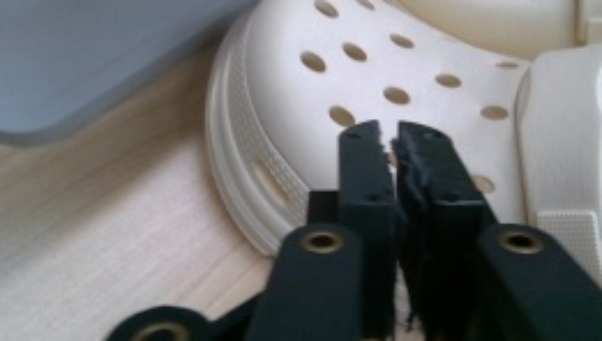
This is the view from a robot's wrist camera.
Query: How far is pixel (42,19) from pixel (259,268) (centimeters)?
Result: Around 13.7 cm.
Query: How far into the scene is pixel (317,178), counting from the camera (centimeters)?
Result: Around 16.8 cm.
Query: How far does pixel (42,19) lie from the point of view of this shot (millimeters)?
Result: Around 214 mm.
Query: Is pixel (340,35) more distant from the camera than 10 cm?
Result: Yes.
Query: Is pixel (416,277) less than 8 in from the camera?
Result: Yes.
